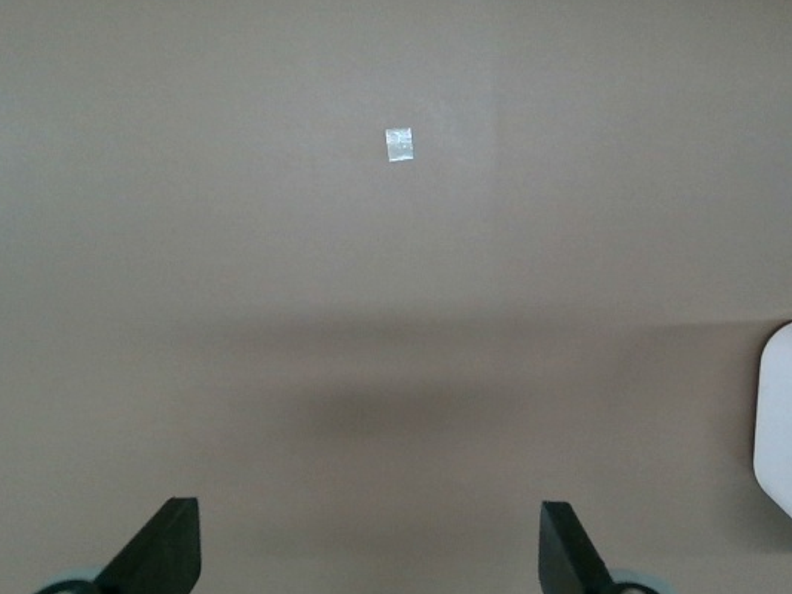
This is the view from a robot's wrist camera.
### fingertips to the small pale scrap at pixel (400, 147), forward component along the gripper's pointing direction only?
That'd be 0.400 meters.

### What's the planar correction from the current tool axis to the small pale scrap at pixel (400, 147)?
It's 0.002 meters to the right and 0.169 meters up in the gripper's frame.

